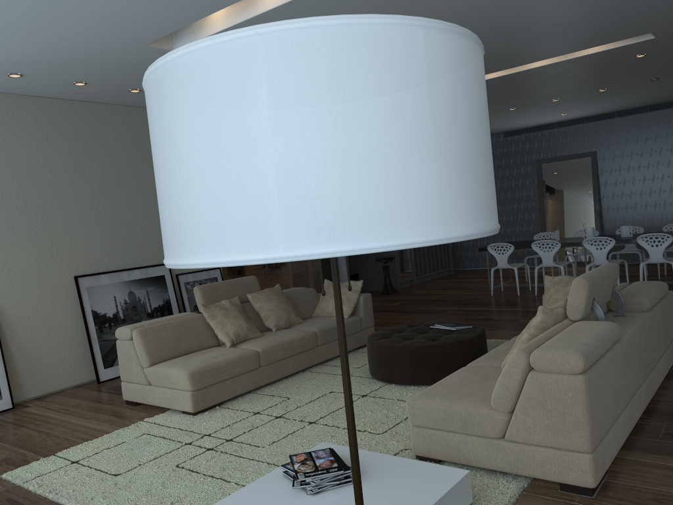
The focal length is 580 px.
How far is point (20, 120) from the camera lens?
5767mm

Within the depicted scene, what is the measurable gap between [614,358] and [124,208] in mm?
5343

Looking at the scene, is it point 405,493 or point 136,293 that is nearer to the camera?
point 405,493

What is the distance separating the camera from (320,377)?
5.33 metres

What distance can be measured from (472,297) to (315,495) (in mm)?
7002

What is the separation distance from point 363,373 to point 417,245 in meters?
4.52

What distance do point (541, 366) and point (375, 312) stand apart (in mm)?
6056

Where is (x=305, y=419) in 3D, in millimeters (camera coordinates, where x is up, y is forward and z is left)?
(-1208, 4208, 221)

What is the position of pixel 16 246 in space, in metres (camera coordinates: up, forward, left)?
(0.05, 5.67, 3.12)

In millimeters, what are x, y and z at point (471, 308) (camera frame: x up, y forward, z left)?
(-795, 8244, -1910)

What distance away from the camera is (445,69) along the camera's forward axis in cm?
97

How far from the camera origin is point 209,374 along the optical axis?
4.67 meters

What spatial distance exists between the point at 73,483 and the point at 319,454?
1.63 meters

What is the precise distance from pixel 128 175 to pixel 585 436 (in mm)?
5585

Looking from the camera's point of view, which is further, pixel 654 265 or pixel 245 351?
pixel 654 265

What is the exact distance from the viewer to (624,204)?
11.5 m

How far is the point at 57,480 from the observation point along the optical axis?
11.7ft

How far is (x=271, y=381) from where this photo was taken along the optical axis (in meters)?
5.22

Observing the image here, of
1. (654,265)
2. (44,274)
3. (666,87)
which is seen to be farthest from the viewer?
(654,265)

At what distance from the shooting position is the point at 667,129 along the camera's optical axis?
10.9 meters

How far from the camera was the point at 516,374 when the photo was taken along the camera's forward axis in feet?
9.45

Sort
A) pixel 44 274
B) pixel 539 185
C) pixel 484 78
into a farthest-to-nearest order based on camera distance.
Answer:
pixel 539 185 → pixel 44 274 → pixel 484 78

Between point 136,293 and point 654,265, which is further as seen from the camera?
point 654,265
